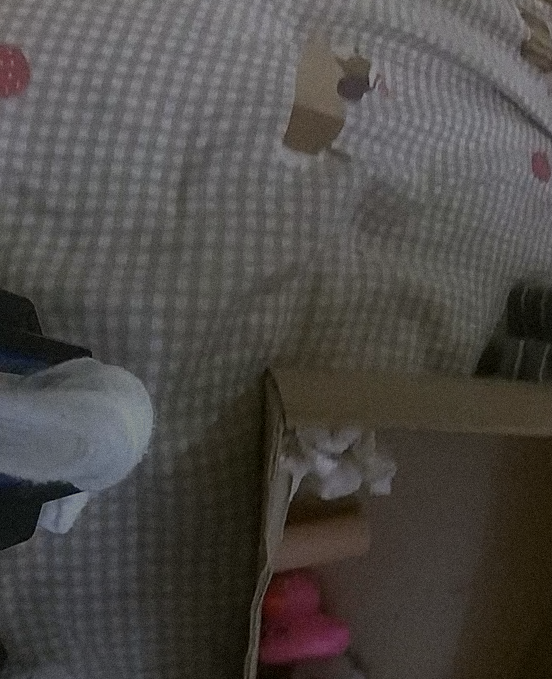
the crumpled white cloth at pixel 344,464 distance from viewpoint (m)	0.191
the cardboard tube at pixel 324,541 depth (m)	0.206
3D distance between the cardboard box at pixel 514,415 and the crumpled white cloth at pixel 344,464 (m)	0.081
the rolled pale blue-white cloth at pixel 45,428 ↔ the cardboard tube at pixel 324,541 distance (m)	0.158
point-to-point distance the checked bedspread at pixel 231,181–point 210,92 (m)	0.040
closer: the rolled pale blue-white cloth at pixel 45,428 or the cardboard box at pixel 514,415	rolled pale blue-white cloth
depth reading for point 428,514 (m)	0.221
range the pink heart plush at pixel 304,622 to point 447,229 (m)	0.200
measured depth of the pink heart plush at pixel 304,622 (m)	0.188
